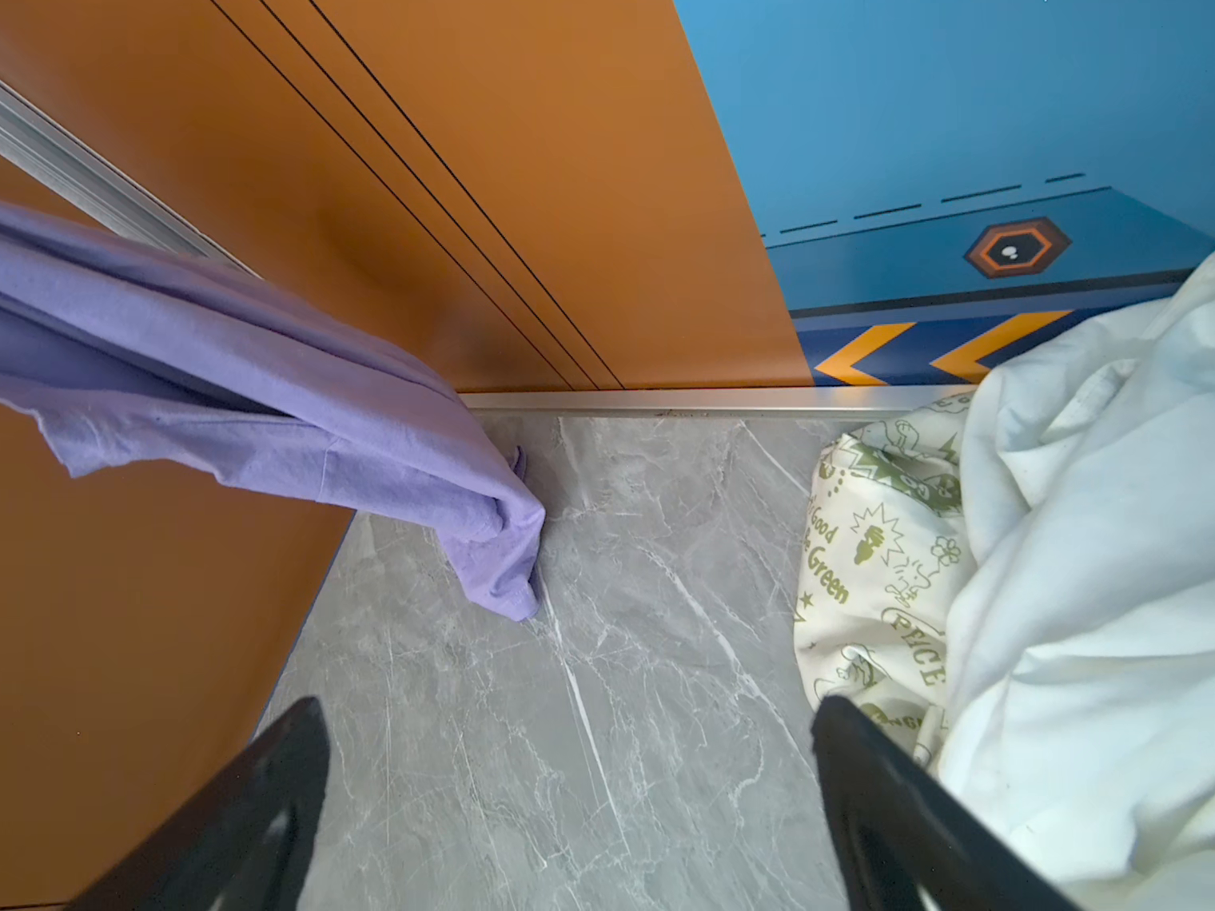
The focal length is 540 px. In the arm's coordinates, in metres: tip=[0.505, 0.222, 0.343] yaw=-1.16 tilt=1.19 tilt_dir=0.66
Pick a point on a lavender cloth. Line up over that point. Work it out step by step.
Lavender cloth: pixel (158, 356)
Where the gripper would land: (862, 814)
Offset right in the image ≈ -0.264 m
Offset up in the image ≈ 0.199 m
Image right, in the arm's axes = (cos(yaw), sin(yaw)) = (cos(-1.16), sin(-1.16)) = (0.399, -0.917)
Image up, in the arm's axes = (-sin(yaw), cos(yaw)) = (0.917, 0.399)
Move = offset right × image right + offset up × image up = -0.264 × (0.399, -0.917) + 0.199 × (0.917, 0.399) = (0.077, 0.321) m
New position = tip + move = (0.505, 0.222) + (0.077, 0.321) = (0.582, 0.543) m
Length of the move = √(0.077² + 0.321²) = 0.330 m
Lined up to begin with (within 0.02 m)? 0.330 ≥ 0.02, so no
